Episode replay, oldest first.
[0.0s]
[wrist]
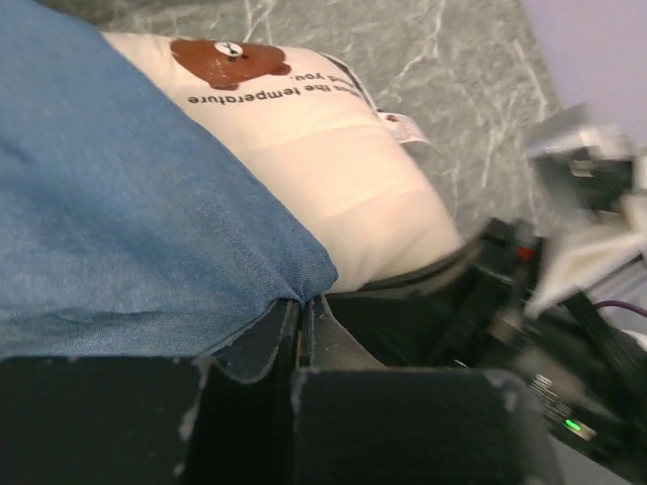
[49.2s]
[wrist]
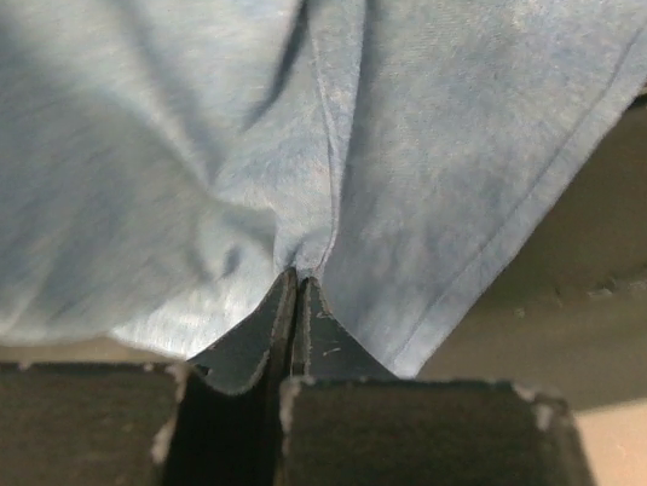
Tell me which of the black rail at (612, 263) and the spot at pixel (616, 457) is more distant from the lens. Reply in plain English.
the spot at pixel (616, 457)
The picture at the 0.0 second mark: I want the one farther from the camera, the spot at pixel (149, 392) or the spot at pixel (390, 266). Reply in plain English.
Farther: the spot at pixel (390, 266)
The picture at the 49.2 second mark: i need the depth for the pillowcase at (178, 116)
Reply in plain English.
That's 15.2 cm.
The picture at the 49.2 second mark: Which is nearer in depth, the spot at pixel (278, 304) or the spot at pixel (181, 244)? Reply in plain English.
the spot at pixel (278, 304)
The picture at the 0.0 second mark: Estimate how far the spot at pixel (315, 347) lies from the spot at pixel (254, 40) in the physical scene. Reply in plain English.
My estimate is 42.7 cm.
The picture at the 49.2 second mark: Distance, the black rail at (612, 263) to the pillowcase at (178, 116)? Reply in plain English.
I'd say 15.5 cm.
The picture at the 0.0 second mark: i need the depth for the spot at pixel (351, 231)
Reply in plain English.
Roughly 23.7 cm.
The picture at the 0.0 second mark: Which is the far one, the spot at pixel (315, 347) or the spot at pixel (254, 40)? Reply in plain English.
I think the spot at pixel (254, 40).
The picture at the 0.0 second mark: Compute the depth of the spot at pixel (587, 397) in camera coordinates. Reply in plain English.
About 16.3 cm.
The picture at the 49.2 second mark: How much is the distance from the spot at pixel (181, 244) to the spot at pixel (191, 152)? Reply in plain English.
About 3.4 cm.
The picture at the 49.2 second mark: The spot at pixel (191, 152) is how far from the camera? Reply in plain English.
15.6 cm, roughly.
